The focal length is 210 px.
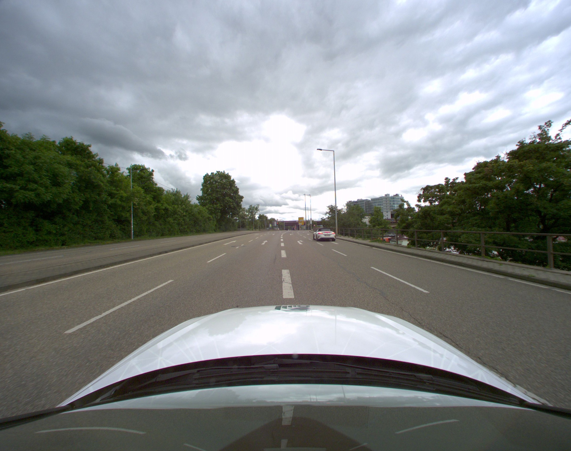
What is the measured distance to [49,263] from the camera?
891cm

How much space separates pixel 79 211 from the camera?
19585 mm

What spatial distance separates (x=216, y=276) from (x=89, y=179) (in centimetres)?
1831

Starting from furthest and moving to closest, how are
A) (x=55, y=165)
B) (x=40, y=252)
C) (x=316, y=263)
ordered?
1. (x=55, y=165)
2. (x=40, y=252)
3. (x=316, y=263)

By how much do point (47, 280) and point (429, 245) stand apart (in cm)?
1725

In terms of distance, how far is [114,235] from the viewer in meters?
21.7

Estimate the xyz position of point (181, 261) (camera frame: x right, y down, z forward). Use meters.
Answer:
(-4.74, 1.61, 9.41)

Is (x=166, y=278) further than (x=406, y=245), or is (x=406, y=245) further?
(x=406, y=245)

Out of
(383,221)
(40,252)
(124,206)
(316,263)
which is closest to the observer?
(316,263)

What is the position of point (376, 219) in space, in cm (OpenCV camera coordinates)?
(2780, -147, 6806)

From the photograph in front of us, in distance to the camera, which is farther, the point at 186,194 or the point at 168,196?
the point at 186,194

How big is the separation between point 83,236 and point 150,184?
1147 centimetres

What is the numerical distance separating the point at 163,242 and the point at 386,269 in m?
20.6

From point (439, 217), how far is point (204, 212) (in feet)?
149

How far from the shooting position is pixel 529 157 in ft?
28.1

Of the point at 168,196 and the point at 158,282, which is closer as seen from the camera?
the point at 158,282

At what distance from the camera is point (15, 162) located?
12.7m

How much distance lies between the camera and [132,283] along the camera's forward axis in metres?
5.75

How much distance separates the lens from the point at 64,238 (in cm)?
1624

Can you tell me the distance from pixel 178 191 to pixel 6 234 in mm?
26736

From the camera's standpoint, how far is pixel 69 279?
6.30 metres

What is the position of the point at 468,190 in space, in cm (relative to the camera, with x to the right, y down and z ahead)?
(881, -166, 1049)

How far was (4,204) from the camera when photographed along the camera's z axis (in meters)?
13.9
